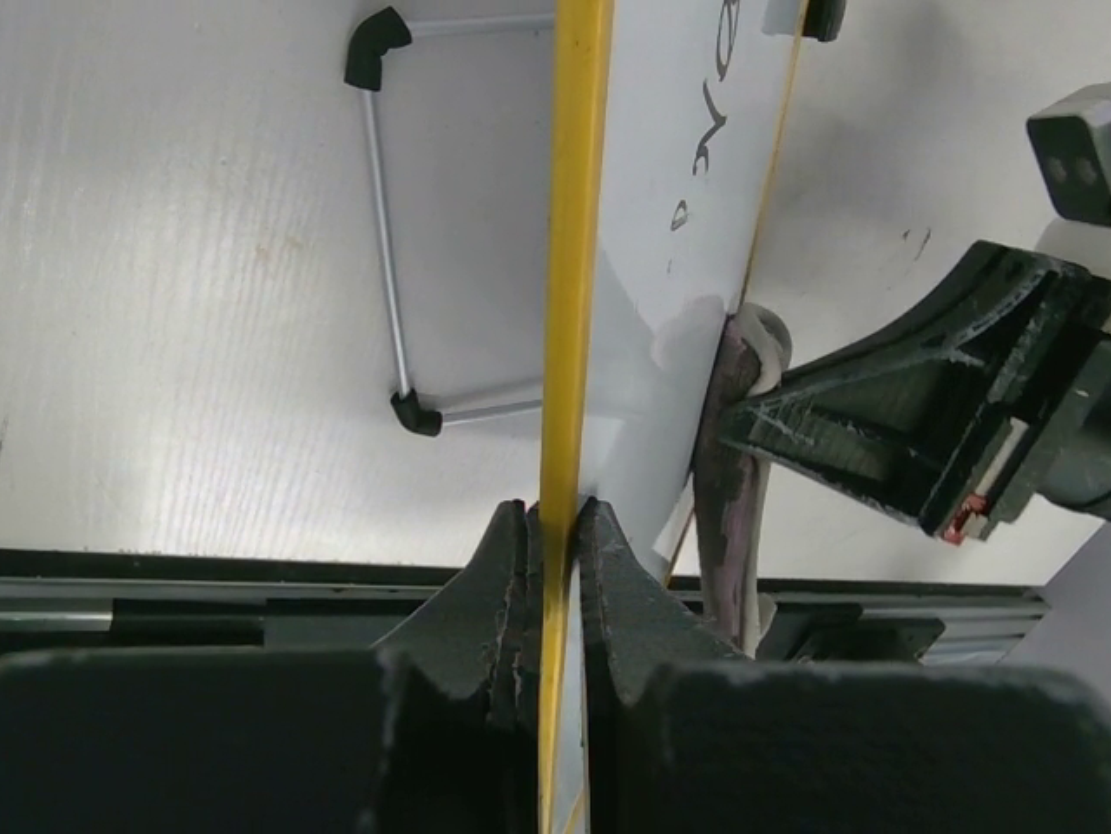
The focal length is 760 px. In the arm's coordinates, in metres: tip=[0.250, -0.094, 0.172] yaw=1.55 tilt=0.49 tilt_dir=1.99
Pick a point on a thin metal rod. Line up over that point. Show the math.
Thin metal rod: at (367, 96)
Where the gripper would land: (379, 227)
Gap right in the picture ≈ 0.003 m
Gap up in the picture ≈ 0.042 m
Picture right, in the arm's axes = (cos(yaw), sin(yaw)) = (cos(1.55), sin(1.55)) = (0.021, 1.000)
Picture up, in the arm's axes = (-sin(yaw), cos(yaw)) = (-1.000, 0.021)
Move = gap right * picture right + gap up * picture up = 0.003 * (0.021, 1.000) + 0.042 * (-1.000, 0.021) = (-0.042, 0.004) m
New position = tip + move = (0.250, -0.094) + (-0.042, 0.004) = (0.208, -0.090) m
Length of the move = sqrt((-0.042)^2 + 0.004^2) = 0.042 m
Lined up before moving (within 0.02 m)? 0.042 >= 0.02, so no
